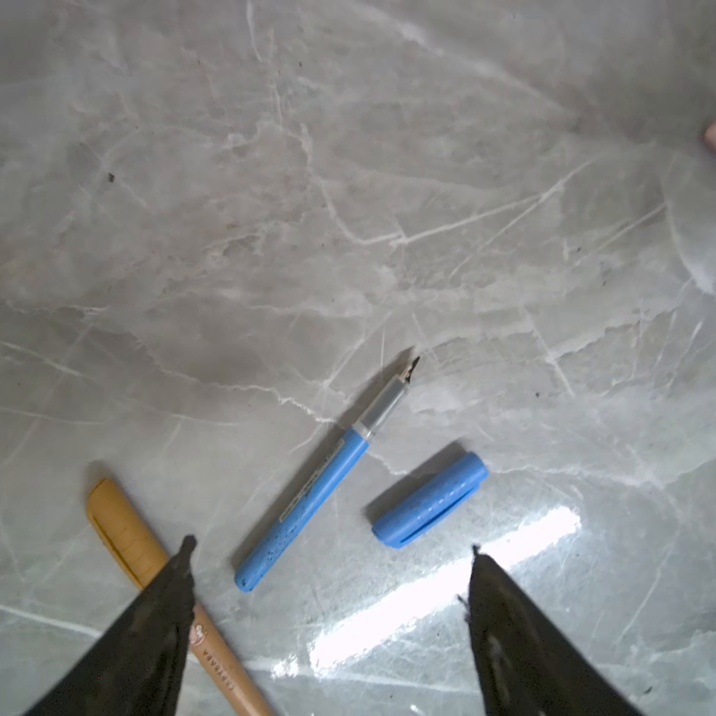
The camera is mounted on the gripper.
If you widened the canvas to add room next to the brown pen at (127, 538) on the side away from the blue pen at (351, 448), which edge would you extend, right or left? Left.
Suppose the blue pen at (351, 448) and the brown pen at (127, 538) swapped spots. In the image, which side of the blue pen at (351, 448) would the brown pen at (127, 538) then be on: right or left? Right.
